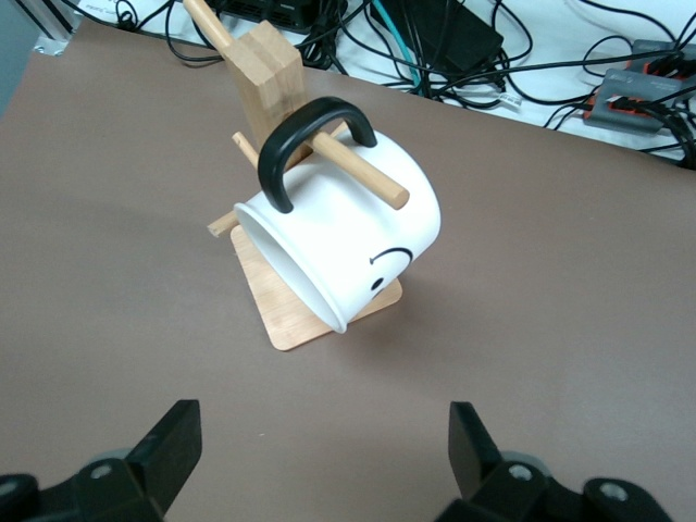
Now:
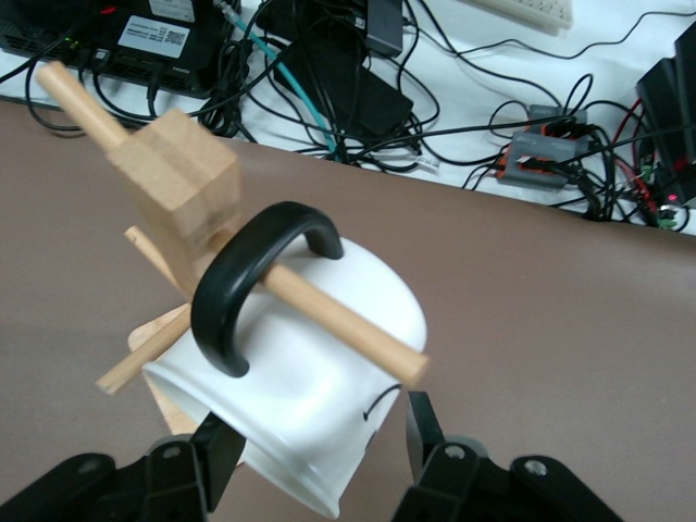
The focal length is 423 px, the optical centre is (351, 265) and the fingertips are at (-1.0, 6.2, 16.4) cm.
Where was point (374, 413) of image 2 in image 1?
[379, 262]
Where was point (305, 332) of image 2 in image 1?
[341, 188]
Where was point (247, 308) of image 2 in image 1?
[303, 170]
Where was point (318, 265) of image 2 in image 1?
[356, 144]
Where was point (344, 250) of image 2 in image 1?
[377, 140]
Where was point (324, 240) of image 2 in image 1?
[361, 130]
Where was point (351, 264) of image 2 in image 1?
[383, 146]
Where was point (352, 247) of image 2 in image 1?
[386, 140]
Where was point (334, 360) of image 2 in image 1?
[356, 209]
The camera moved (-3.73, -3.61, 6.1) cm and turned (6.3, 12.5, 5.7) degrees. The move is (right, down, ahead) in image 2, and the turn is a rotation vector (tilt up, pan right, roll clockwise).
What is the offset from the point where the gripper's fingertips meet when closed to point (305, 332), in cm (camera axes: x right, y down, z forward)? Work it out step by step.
Match in image 1: (341, 188)
Lens distortion: small
Corrected for the turn = (341, 188) rotated by (-6.3, -12.5, -5.7) degrees = (242, 240)
Shift in y = 240 - 332 = -92 px
Pixels from centre = 240 - 265 = -25 px
Depth = (focal length * move down - pixels from centre * move ahead) / shift = (423 * (-3.61) - (-25) * 6.1) / (-92) = (-1527.03 - (-152.5)) / (-92) = -1374.53 / (-92) = 14.9 cm
Right of the camera = (x - centre x) * depth / focal length = (305 - 351) * 14.9 / 423 = -1.6 cm
Down from the camera = (y - centre y) * depth / focal length = (332 - 265) * 14.9 / 423 = 2.4 cm
Offset = (right, down, depth) - fingertips = (-1.6, 2.4, 14.9) - (-1.0, 6.2, 16.4) = (-0.6, -3.8, -1.5) cm
Between the fingers? no
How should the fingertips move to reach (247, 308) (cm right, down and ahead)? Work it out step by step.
Match in image 1: (303, 170)
Lens distortion: small
Corrected for the turn = (303, 170) rotated by (-6.3, -12.5, -5.7) degrees = (200, 224)
Shift in y = 224 - 308 = -84 px
Pixels from centre = 224 - 265 = -41 px
Depth = (focal length * move down - pixels from centre * move ahead) / shift = (423 * (-3.61) - (-41) * 6.1) / (-84) = (-1527.03 - (-250.1)) / (-84) = -1276.93 / (-84) = 15.2 cm
Right of the camera = (x - centre x) * depth / focal length = (247 - 351) * 15.2 / 423 = -3.7 cm
Down from the camera = (y - centre y) * depth / focal length = (308 - 265) * 15.2 / 423 = 1.5 cm
Offset = (right, down, depth) - fingertips = (-3.7, 1.5, 15.2) - (-1.0, 6.2, 16.4) = (-2.7, -4.7, -1.2) cm
Between the fingers? no
